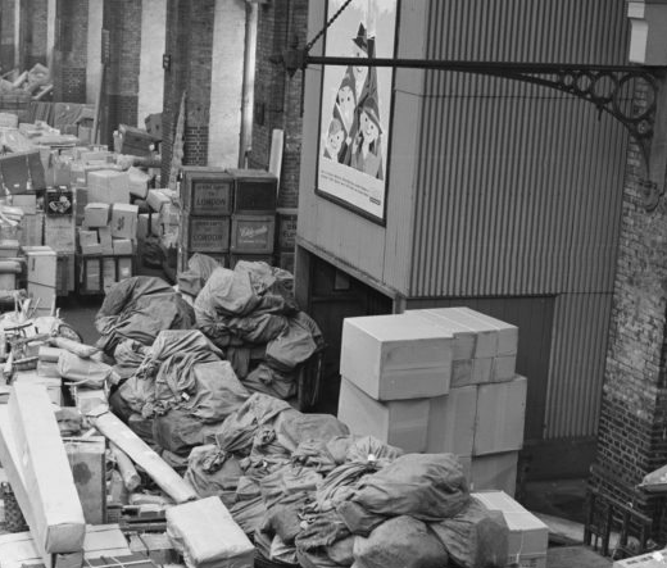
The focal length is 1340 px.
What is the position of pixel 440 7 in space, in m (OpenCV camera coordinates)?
(0.80, -2.07, 10.07)

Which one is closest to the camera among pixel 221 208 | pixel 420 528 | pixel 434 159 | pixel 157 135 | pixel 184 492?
pixel 420 528

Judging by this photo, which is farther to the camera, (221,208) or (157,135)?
(157,135)

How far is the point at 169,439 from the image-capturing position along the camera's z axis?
10415mm

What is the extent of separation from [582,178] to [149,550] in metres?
5.10

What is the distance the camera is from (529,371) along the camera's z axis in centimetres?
1077

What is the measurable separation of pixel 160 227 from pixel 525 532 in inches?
386

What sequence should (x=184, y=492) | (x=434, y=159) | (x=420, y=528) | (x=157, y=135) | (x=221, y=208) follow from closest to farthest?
(x=420, y=528)
(x=184, y=492)
(x=434, y=159)
(x=221, y=208)
(x=157, y=135)

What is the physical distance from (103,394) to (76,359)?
0.67 meters

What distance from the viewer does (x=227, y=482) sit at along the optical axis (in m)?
9.28

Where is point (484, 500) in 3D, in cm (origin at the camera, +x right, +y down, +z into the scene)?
(95, 138, 867)

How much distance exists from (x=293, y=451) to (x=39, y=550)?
108 inches

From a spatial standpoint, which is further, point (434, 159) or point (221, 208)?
point (221, 208)

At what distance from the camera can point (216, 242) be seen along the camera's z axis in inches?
557

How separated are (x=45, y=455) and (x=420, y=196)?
13.5 feet

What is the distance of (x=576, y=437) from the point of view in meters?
11.0

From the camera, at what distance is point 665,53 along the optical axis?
9.45 meters

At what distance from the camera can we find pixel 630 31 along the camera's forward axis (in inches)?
400

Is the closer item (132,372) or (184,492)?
(184,492)

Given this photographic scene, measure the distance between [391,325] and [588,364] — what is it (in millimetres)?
2113

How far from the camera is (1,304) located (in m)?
13.5

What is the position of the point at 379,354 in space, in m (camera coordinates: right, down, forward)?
(0.31, 0.48, 9.23)

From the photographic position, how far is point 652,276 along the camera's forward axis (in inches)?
391
